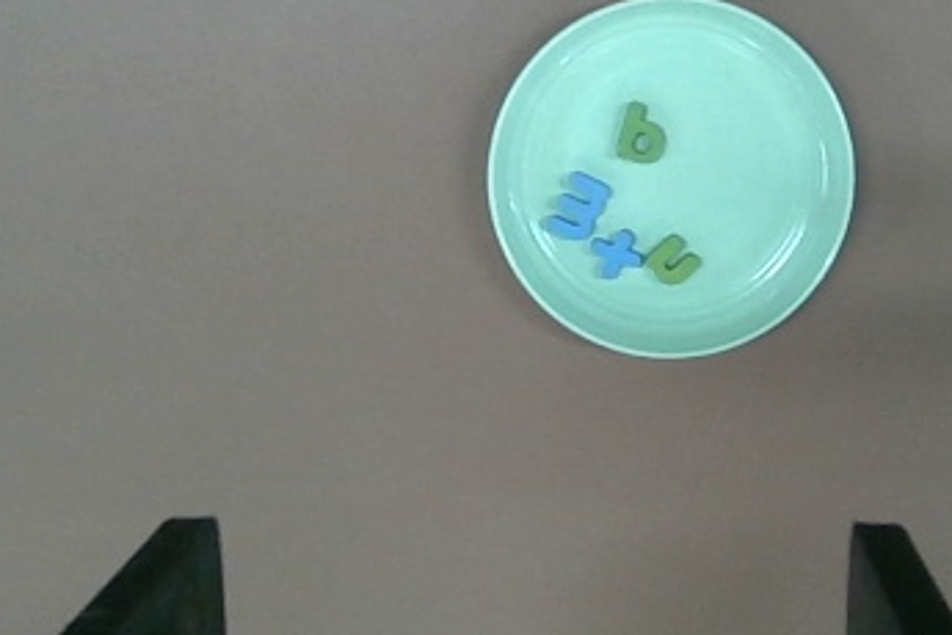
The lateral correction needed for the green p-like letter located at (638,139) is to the right.
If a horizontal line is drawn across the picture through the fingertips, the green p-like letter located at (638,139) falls above it.
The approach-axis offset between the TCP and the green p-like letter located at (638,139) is 0.444 m.
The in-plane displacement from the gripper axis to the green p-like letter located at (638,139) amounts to 0.030 m to the right and 0.046 m up.
